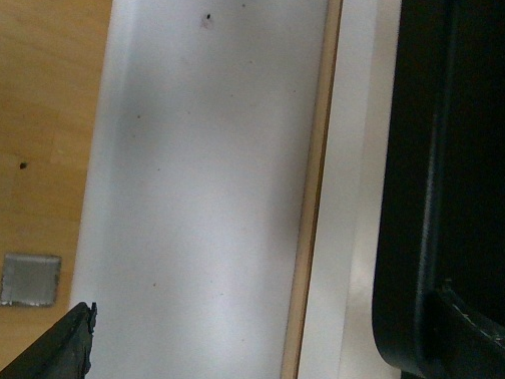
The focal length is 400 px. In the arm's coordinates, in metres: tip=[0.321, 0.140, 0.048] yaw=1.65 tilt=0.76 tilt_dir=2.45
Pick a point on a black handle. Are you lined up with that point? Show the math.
Black handle: at (428, 170)
Spot straight below the gripper: (73, 251)
Error right in the image ≈ 0.034 m
Error up in the image ≈ 0.034 m
Image right, in the arm's axes = (cos(yaw), sin(yaw)) = (cos(1.65), sin(1.65)) = (-0.079, 0.997)
Image up, in the arm's axes = (-sin(yaw), cos(yaw)) = (-0.997, -0.079)
Move = error right × image right + error up × image up = 0.034 × (-0.079, 0.997) + 0.034 × (-0.997, -0.079) = (-0.037, 0.031) m
New position = tip + move = (0.321, 0.140) + (-0.037, 0.031) = (0.284, 0.171) m
Distance to move = √((-0.037)² + 0.031²) = 0.048 m
Lined up (within 0.02 m)? 0.048 ≥ 0.02, so no
